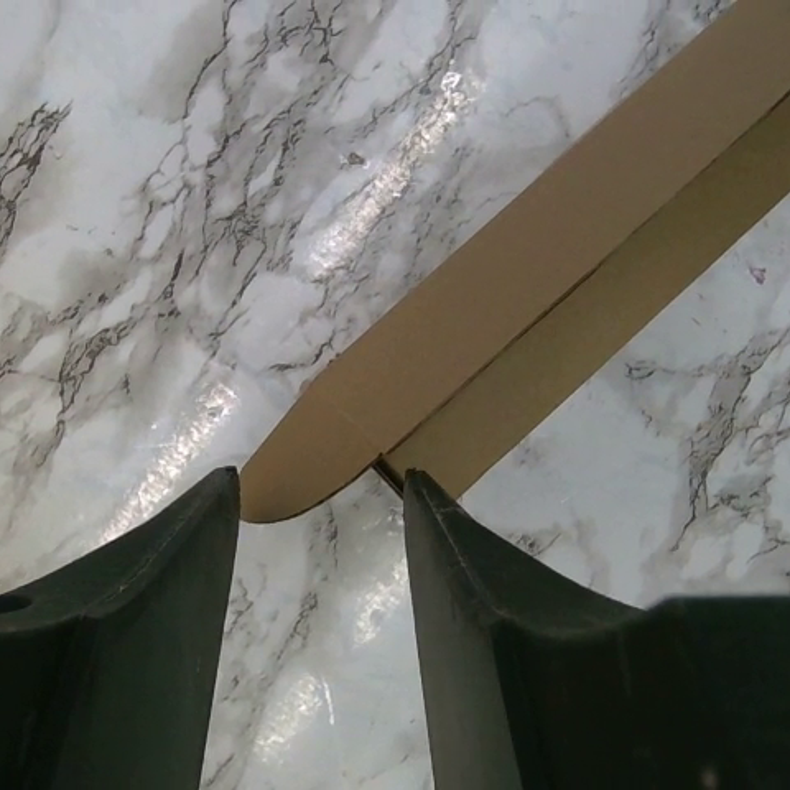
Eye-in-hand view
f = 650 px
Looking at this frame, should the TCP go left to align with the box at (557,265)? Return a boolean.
False
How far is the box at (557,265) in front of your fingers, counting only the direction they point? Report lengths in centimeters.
4 centimeters
